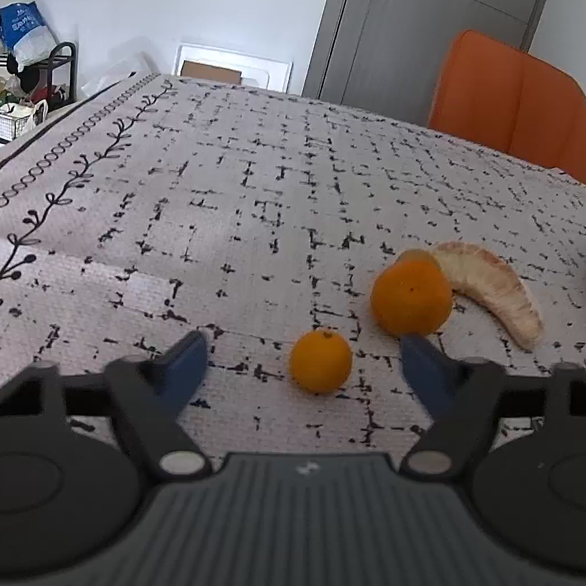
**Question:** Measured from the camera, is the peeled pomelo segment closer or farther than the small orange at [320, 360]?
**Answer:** farther

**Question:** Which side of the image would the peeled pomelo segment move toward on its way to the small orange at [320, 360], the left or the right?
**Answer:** left

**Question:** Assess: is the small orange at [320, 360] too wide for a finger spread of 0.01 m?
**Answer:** yes

